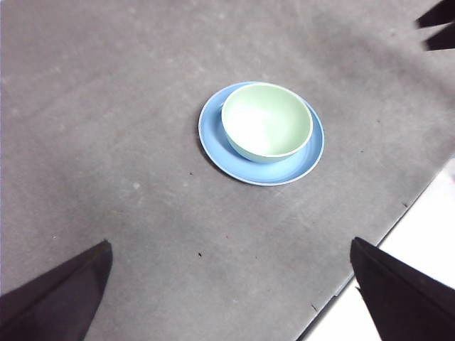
the bowl at pixel (266, 121) sideways distance from gripper ... 5.6 centimeters to the right.
the bowl at pixel (266, 121) axial distance ahead of gripper ... 43.8 centimeters.
the plate at pixel (212, 138) L/R of the gripper ... Left.
fingers to the plate at pixel (212, 138) forward along the approach axis ... 38.9 centimeters.
